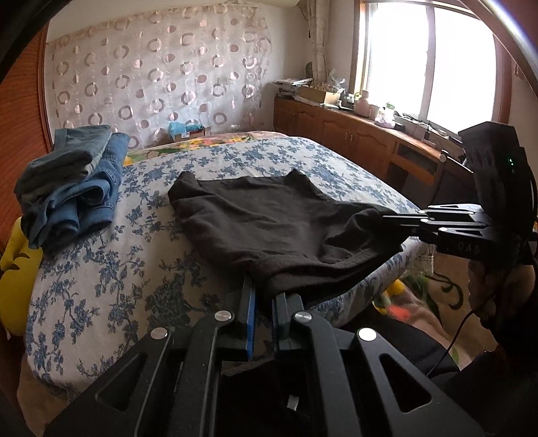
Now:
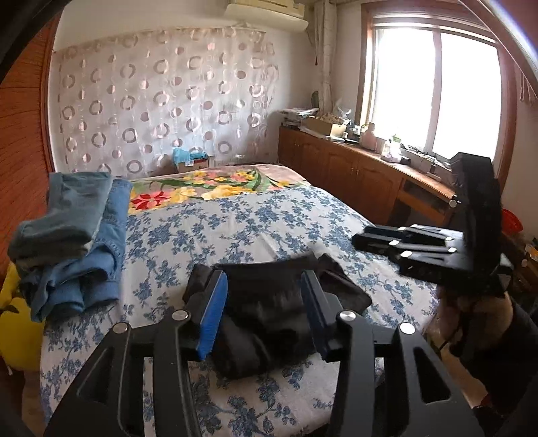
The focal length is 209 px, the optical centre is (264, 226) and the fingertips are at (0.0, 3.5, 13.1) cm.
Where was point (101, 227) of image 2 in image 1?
[101, 161]
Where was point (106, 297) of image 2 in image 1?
[100, 220]
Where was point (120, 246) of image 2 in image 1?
[116, 176]
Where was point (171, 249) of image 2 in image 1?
[163, 183]
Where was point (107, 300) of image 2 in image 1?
[100, 223]
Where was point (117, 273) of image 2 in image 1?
[112, 200]
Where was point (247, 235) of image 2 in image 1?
[233, 169]
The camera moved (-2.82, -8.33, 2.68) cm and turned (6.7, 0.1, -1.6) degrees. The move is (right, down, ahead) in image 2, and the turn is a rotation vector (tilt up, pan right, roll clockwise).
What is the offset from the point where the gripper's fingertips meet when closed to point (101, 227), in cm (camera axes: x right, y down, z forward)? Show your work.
Match in image 1: (101, 161)
Lens distortion: too large to triangulate
Depth ≈ 23.1 cm
Right of the camera ≈ -23.3 cm
Down from the camera ≈ 0.1 cm
From the fingertips = (right, down, depth) - fingertips = (-23.3, 0.1, 23.1) - (0.0, 3.5, 13.1) = (-23.3, -3.4, 10.0) cm
Would closing now pinch that exact spot? no
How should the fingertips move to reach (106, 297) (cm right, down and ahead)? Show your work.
Match in image 1: (100, 220)
Lens distortion: too large to triangulate
Depth ≈ 20.6 cm
Right of the camera ≈ -20.9 cm
Down from the camera ≈ 9.4 cm
From the fingertips = (right, down, depth) - fingertips = (-20.9, 9.4, 20.6) - (0.0, 3.5, 13.1) = (-20.9, 5.9, 7.5) cm
Would closing now pinch that exact spot? no
